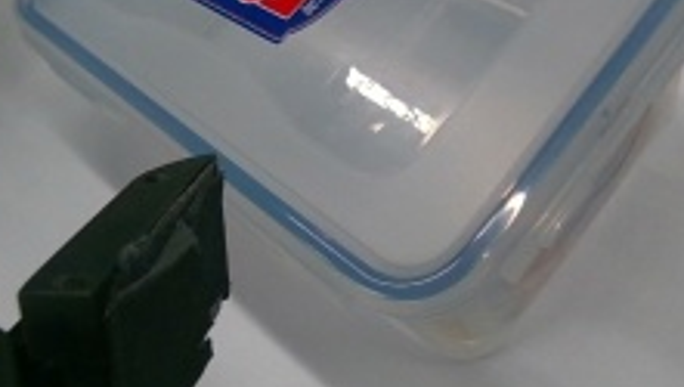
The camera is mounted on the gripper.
1. distance camera the box seen at (376, 51)
Measure in m. Answer in JSON.
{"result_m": 0.162}
2. distance from the spot at (147, 233) to the spot at (484, 295)? Measure in m. Answer in JSON.
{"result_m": 0.077}
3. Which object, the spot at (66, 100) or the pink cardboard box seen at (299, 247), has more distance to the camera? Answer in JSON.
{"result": null}
